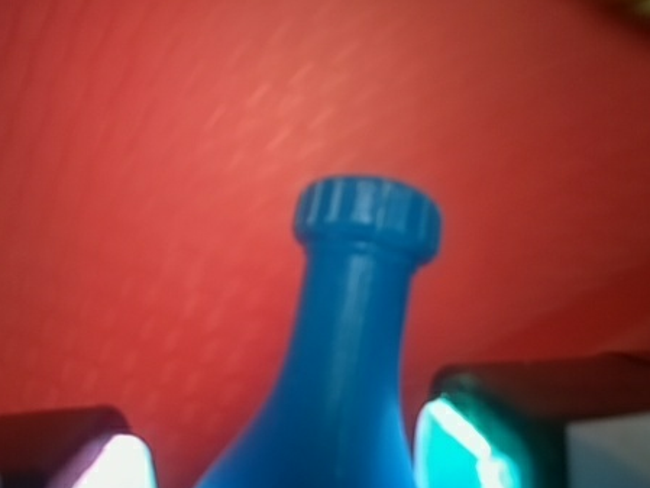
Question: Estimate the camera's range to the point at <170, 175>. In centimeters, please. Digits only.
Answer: 12.4

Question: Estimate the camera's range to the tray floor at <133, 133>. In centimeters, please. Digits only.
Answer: 12.4

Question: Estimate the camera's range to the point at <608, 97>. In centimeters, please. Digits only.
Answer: 12.9

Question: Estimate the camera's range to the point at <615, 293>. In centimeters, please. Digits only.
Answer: 12.5

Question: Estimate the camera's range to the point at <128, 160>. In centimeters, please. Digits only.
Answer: 12.4

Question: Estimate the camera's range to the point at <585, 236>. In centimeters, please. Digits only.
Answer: 12.7

